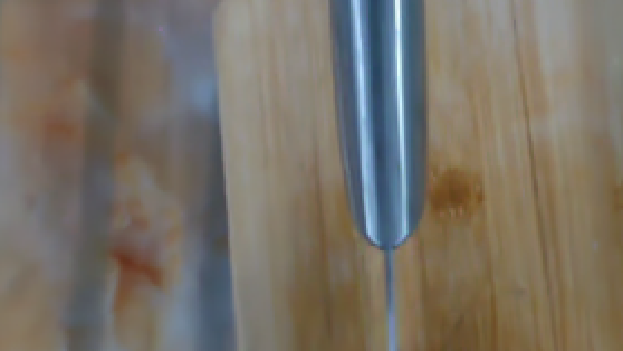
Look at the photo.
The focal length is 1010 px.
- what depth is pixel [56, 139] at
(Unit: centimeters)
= 33.2
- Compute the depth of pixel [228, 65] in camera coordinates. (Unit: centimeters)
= 31.3
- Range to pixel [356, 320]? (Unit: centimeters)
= 30.2
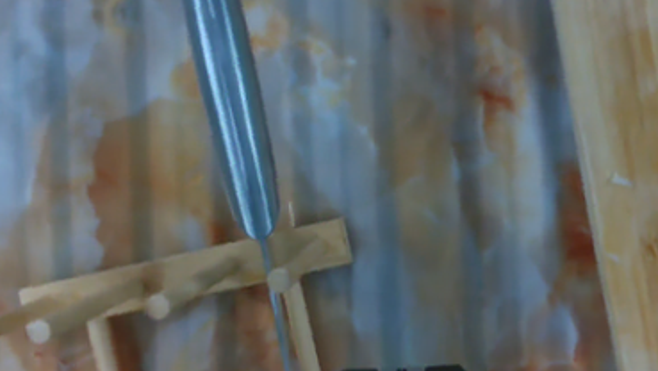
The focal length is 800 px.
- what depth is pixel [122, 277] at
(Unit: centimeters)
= 38.7
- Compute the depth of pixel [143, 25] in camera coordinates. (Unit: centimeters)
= 39.5
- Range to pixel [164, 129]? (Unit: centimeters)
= 39.5
